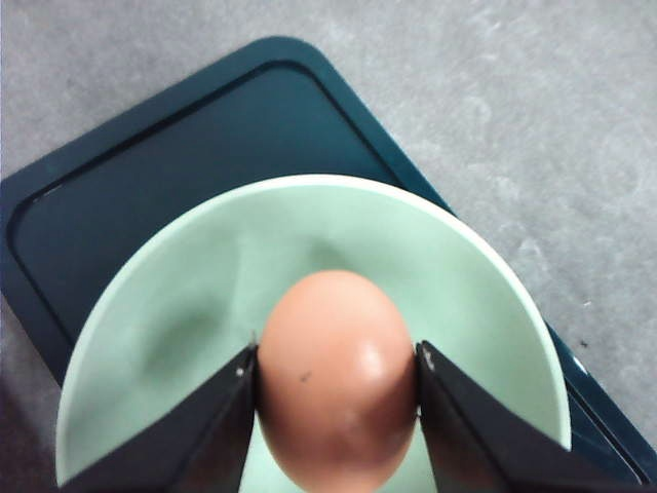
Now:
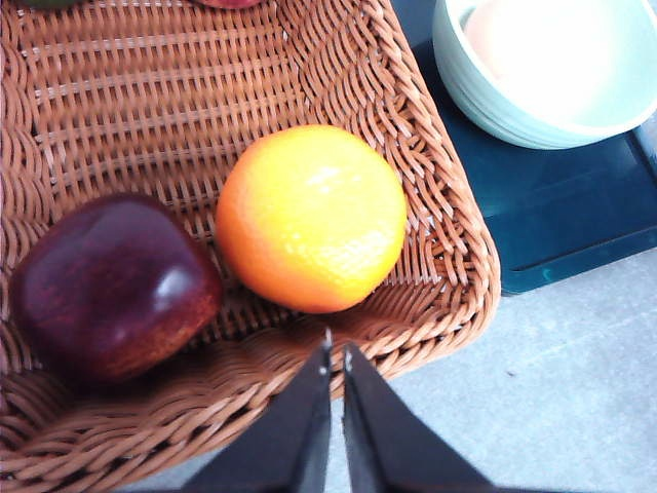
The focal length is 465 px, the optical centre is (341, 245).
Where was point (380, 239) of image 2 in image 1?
out of view
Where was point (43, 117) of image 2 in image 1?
out of view
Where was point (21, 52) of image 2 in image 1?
out of view
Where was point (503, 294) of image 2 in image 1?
out of view
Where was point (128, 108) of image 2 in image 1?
out of view
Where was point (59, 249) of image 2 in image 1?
out of view
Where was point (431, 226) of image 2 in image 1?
out of view
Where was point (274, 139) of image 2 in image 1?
out of view
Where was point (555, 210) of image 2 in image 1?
out of view
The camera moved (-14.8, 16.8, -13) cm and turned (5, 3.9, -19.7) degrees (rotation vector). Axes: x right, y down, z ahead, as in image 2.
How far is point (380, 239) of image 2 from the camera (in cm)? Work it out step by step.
Same point in image 1: out of view, so can't triangulate
Depth by eye ≈ 17.5 cm
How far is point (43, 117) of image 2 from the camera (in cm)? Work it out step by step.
Same point in image 1: out of view, so can't triangulate
Depth by eye ≈ 21.1 cm
